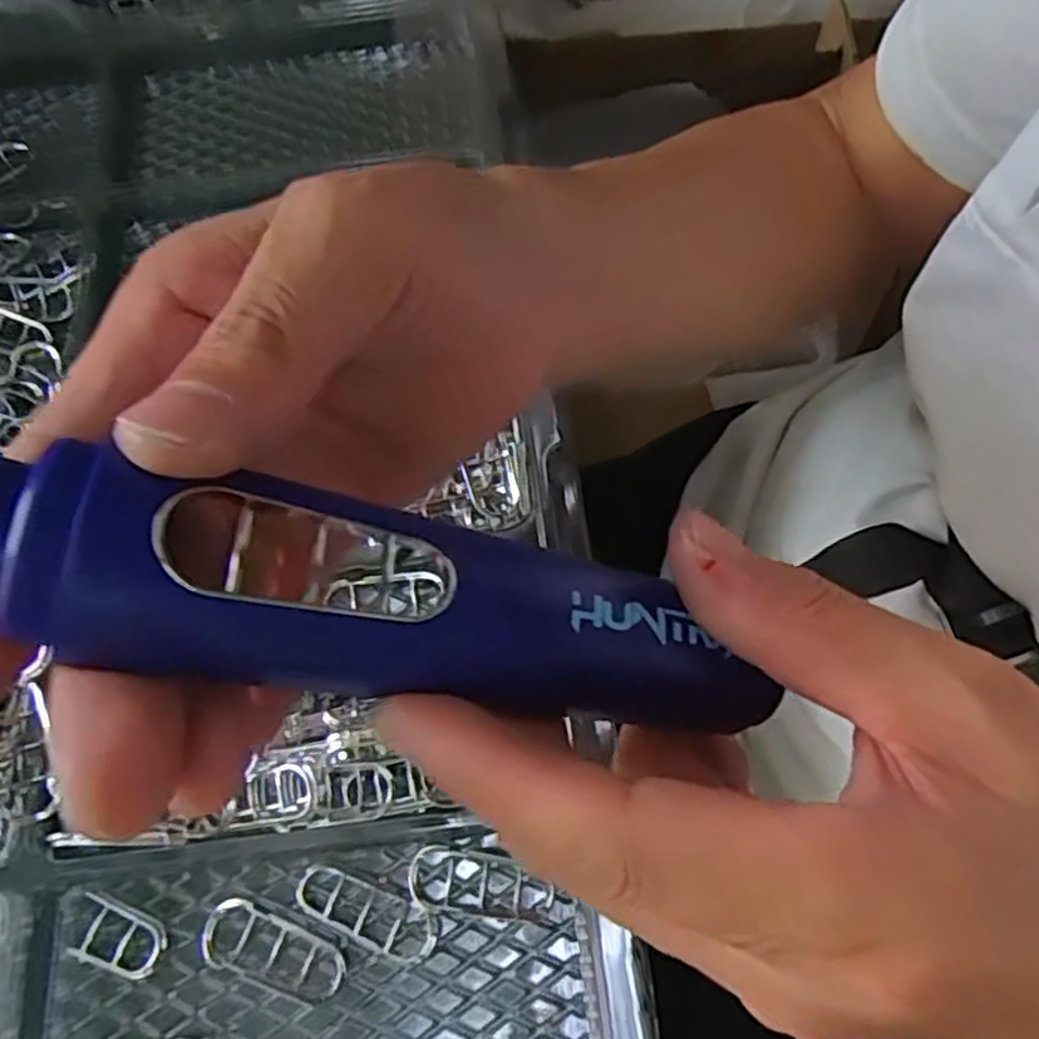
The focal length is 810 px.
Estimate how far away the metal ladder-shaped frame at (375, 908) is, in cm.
29.3
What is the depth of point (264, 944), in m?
0.287
